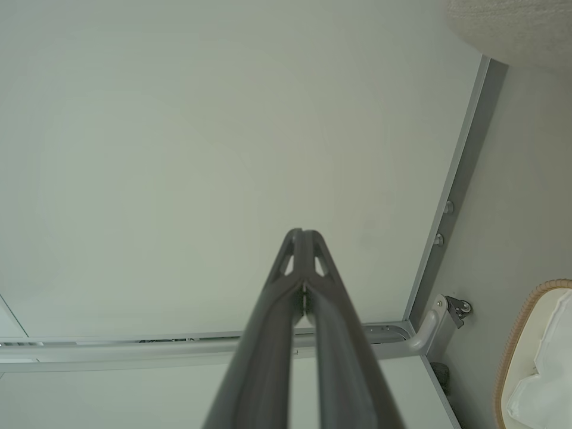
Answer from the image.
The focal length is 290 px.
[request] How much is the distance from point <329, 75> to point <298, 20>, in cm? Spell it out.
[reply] Eleven centimetres.
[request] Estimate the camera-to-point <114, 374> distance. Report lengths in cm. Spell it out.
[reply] Seventy-five centimetres.
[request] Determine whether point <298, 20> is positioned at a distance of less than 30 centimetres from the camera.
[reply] No.
